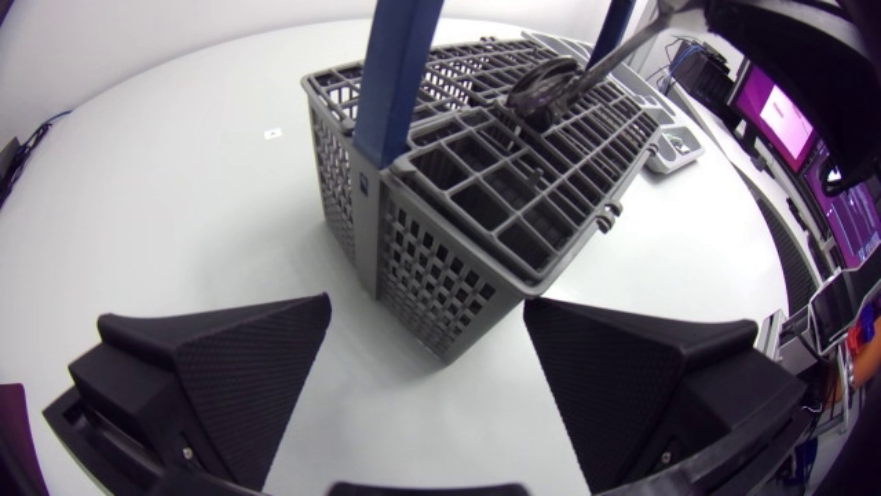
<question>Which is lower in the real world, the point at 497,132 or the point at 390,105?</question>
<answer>the point at 497,132</answer>
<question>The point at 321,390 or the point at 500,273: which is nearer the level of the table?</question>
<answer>the point at 321,390</answer>
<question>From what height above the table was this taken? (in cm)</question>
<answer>about 19.3 centimeters</answer>
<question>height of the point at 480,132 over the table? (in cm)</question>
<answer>about 12.1 centimeters</answer>
